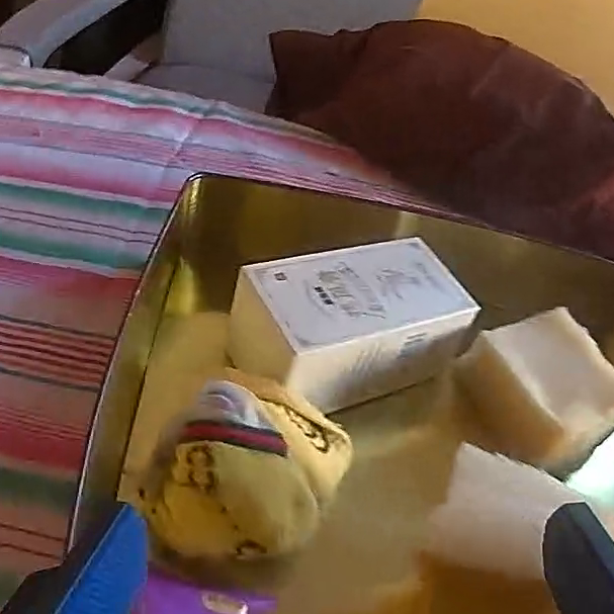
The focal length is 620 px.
Query: which direction does the small white box at pixel column 349, row 327 need to be dragged to reach the yellow sponge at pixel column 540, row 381, right or left?
Result: right
Query: Based on the photo, is the small white box at pixel column 349, row 327 narrow enough to grip with fingers that open to 0.027 m?
Result: No.
